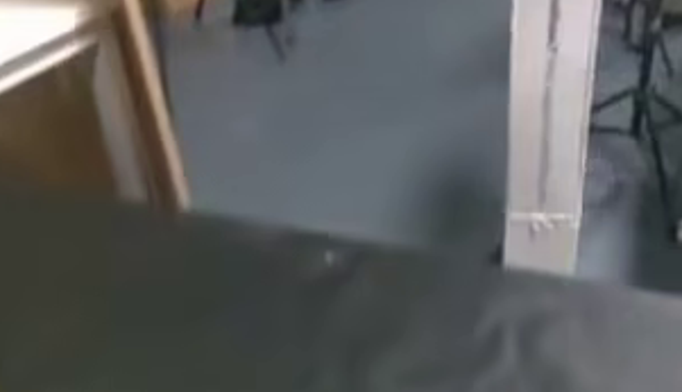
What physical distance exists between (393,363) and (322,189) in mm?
1911

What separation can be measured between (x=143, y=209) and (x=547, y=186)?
0.77m

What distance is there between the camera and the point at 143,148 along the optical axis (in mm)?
1390

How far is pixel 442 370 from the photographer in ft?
1.34

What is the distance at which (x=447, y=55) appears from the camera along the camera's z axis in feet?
10.52

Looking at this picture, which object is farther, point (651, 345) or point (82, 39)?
point (82, 39)

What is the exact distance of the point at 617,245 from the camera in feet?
6.29

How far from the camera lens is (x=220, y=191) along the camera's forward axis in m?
2.35

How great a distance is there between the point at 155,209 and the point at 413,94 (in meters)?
2.38

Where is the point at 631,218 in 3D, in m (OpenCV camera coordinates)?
(0.780, 0.064, 2.019)

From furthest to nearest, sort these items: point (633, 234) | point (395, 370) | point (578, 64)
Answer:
1. point (633, 234)
2. point (578, 64)
3. point (395, 370)

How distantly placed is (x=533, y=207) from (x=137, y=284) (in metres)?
0.84

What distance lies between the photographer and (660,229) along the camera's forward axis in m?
1.97

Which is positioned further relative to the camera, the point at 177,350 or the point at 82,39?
the point at 82,39

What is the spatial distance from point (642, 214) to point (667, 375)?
1.76 meters

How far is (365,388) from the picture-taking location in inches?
15.84

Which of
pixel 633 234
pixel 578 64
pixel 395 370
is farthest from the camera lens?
pixel 633 234

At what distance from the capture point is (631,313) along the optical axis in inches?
17.41

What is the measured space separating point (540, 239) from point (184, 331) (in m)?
0.89

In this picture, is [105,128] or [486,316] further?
[105,128]

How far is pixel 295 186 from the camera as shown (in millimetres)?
2349

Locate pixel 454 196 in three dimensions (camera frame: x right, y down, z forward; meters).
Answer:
(0.336, 0.004, 2.241)

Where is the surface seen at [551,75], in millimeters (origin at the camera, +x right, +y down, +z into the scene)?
(303, -170, 1101)
